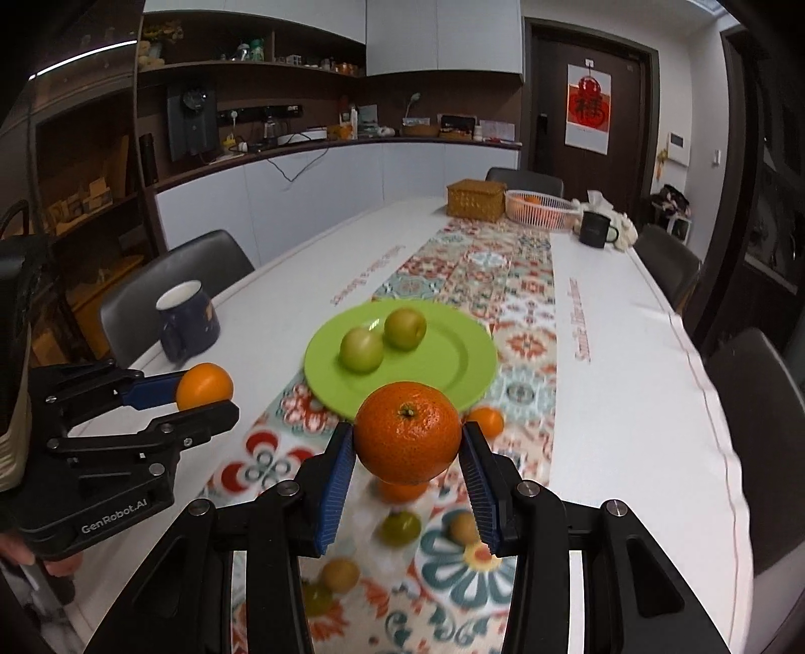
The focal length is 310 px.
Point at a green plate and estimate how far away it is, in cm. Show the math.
Pixel: (454, 359)
Edges: (304, 364), (495, 350)
Size in the image = √((495 - 304)² + (364 - 350)²) = 192 px
Actual size ≈ 21.8 cm
Distance from the camera = focal length · actual size / size in the image = 310 · 21.8 / 192 = 35.2 cm
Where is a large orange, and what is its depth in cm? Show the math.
Pixel: (406, 432)
Edges: (353, 433), (461, 433)
Size in the image = 461 - 353 = 108 px
Actual size ≈ 3.8 cm
Distance from the camera = focal length · actual size / size in the image = 310 · 3.8 / 108 = 10.9 cm
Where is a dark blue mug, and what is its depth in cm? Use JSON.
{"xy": [191, 328], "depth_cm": 35.2}
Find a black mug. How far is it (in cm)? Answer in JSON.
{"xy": [596, 226], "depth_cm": 69.7}
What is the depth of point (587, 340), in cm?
39.6
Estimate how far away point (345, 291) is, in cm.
50.5
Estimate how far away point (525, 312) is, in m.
0.454
